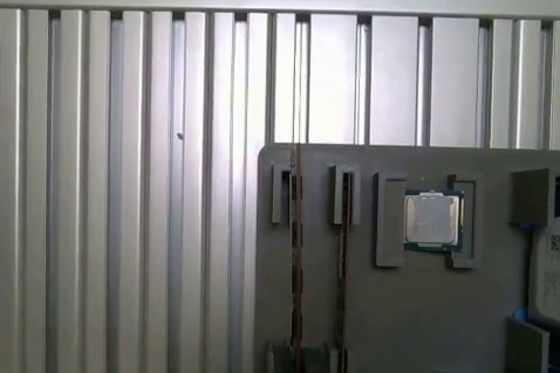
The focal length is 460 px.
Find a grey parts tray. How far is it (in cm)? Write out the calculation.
Location: (423, 312)
Edge pixels: (437, 368), (442, 149)
Size in the image = sqrt((442 - 437)**2 + (368 - 149)**2) = 219 px
Physical size ~ 13.9 cm
Depth = focal length * physical size / size in the image = 460 * 13.9 / 219 = 29.2 cm
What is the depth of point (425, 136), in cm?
29.5
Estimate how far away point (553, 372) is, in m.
0.26
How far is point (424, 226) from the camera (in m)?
0.28
